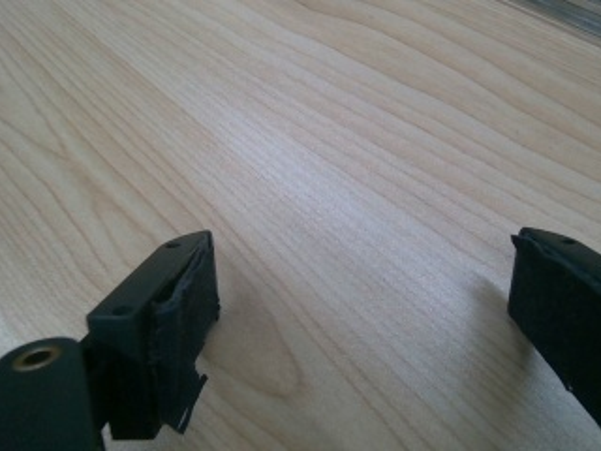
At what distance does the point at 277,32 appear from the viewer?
159mm

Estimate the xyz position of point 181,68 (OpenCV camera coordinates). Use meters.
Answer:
(-0.043, -0.057, 0.152)

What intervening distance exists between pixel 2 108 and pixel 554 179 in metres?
0.182

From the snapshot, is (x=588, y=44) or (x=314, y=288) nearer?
(x=314, y=288)

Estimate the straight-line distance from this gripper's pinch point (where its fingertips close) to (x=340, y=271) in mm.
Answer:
9

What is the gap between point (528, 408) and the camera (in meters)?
0.088

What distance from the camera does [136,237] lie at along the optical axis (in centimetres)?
11.7

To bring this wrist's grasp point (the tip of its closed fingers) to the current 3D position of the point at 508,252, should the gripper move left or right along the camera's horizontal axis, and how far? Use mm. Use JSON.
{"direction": "right", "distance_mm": 39}

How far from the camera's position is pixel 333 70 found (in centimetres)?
14.6

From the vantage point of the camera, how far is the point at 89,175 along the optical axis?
129 mm

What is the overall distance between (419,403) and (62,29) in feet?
0.608

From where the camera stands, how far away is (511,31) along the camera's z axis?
0.152m

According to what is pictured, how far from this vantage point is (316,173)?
12.4cm

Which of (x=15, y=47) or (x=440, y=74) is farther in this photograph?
(x=15, y=47)

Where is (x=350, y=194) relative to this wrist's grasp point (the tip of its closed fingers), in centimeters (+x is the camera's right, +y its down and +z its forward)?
(-0.2, -1.6, 0.8)

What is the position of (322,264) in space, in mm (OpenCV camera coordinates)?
(6, 10, 109)

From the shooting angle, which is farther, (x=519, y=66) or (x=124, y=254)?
(x=519, y=66)

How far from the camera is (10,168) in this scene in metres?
0.133

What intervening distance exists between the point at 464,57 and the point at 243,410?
13.8cm

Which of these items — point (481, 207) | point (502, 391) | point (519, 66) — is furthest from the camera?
point (519, 66)

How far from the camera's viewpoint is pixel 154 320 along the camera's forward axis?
0.215ft

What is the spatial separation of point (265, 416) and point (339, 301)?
32 millimetres

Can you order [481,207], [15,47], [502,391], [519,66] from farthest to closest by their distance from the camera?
[15,47] → [519,66] → [481,207] → [502,391]

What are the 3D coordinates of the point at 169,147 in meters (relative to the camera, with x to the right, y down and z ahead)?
(-0.041, -0.025, 0.133)

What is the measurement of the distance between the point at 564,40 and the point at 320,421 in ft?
0.524

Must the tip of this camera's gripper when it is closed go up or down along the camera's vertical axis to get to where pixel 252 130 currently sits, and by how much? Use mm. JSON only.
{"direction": "up", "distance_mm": 37}
